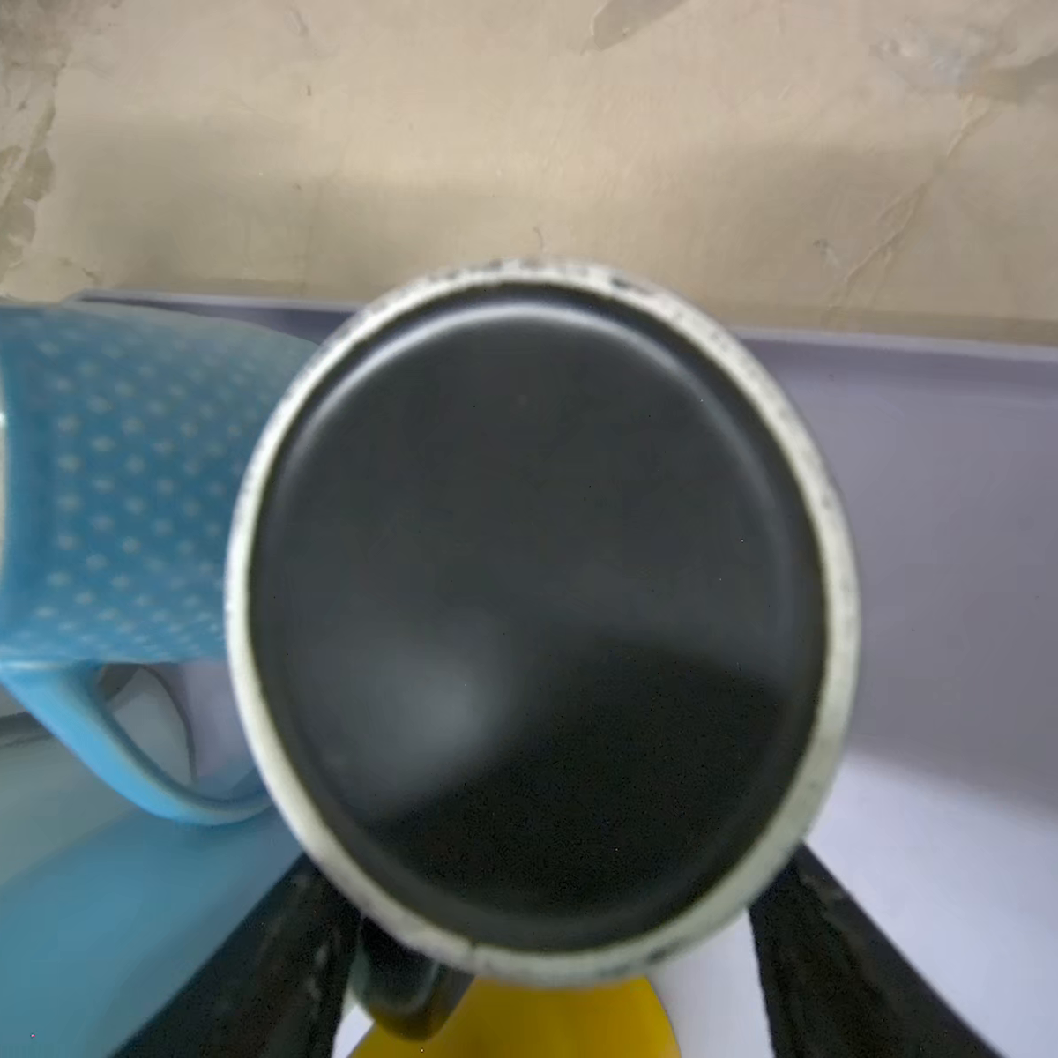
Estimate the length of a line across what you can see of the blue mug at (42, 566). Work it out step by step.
Actual size ≈ 6.9 cm
Edges: (28, 709), (68, 305)
Size in pixels = √((68 − 28)² + (709 − 305)²) = 406 px
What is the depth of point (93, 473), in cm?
9.3
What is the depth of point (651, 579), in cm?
6.6
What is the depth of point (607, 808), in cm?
6.7
